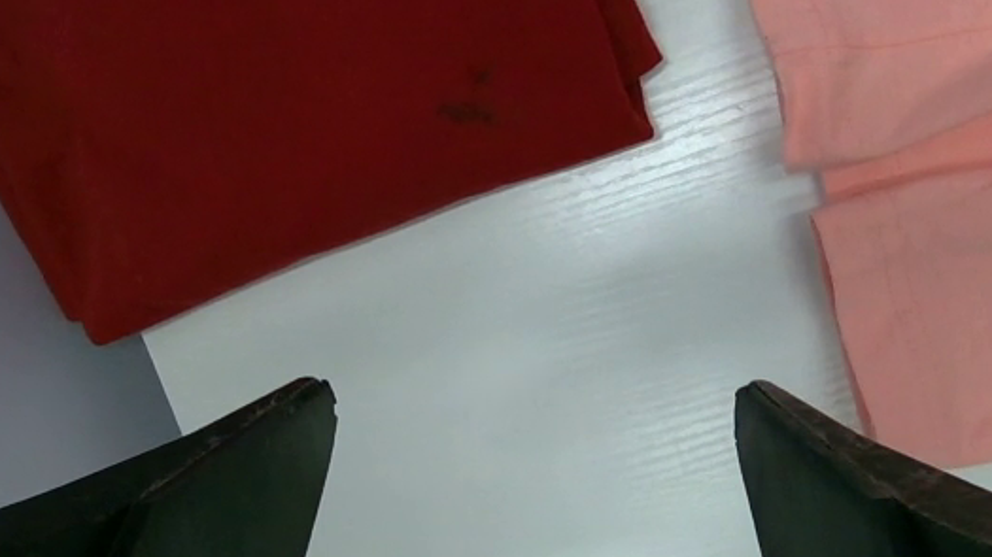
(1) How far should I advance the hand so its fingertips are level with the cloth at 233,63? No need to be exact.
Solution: about 0.16 m
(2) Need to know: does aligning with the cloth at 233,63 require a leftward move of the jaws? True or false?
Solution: true
